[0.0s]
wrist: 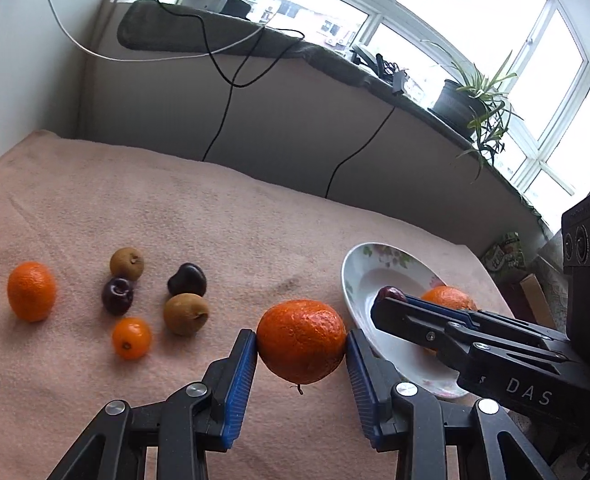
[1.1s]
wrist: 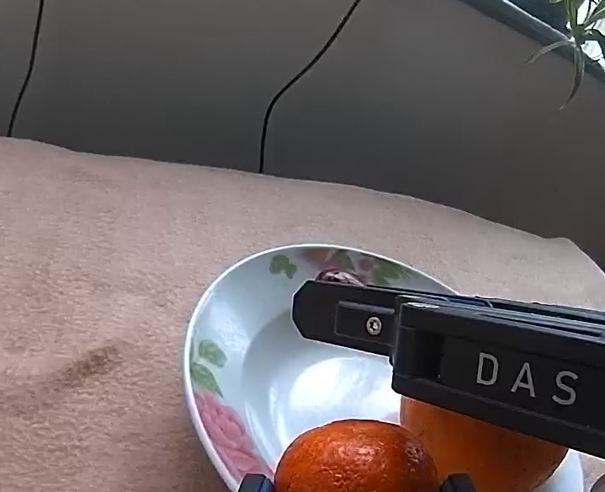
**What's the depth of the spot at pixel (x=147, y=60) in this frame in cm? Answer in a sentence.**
From where the picture was taken, the spot at pixel (x=147, y=60) is about 41.3cm away.

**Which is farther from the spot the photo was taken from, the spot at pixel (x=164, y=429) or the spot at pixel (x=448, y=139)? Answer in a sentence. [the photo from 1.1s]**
Out of the spot at pixel (x=164, y=429) and the spot at pixel (x=448, y=139), the one further from the camera is the spot at pixel (x=448, y=139).

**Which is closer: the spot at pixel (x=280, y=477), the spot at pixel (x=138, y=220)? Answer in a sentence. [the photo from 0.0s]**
Of the spot at pixel (x=280, y=477) and the spot at pixel (x=138, y=220), nearest the camera position is the spot at pixel (x=280, y=477).

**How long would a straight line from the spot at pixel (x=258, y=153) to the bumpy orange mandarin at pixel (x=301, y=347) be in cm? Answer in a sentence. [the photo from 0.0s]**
Measured in 3D, the distance from the spot at pixel (x=258, y=153) to the bumpy orange mandarin at pixel (x=301, y=347) is 41.7cm.

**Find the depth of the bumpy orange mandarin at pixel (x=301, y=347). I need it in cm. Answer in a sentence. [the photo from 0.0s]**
As far as I can tell, the bumpy orange mandarin at pixel (x=301, y=347) is 10.2cm from the camera.

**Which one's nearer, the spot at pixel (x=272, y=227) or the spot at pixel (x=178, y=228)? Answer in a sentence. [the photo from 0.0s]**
Of the spot at pixel (x=272, y=227) and the spot at pixel (x=178, y=228), the shallower in depth is the spot at pixel (x=178, y=228).

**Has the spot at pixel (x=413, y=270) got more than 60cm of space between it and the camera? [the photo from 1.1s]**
No

